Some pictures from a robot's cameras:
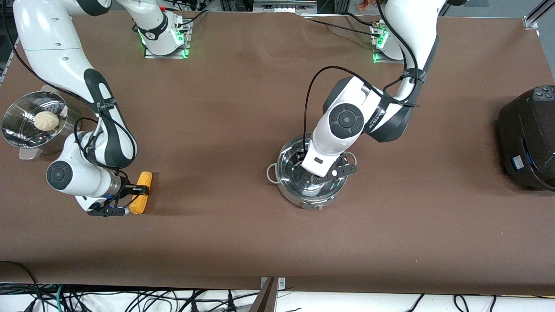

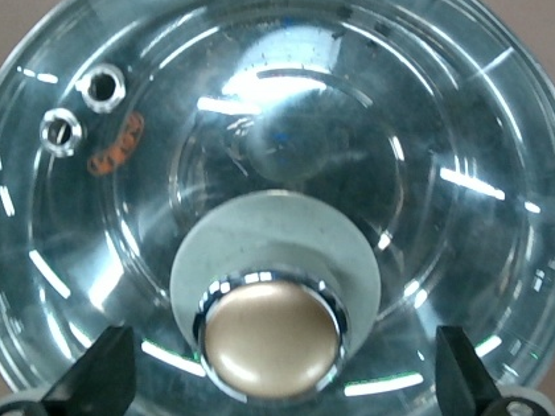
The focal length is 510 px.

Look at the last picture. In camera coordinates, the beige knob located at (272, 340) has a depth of 14.2 cm.
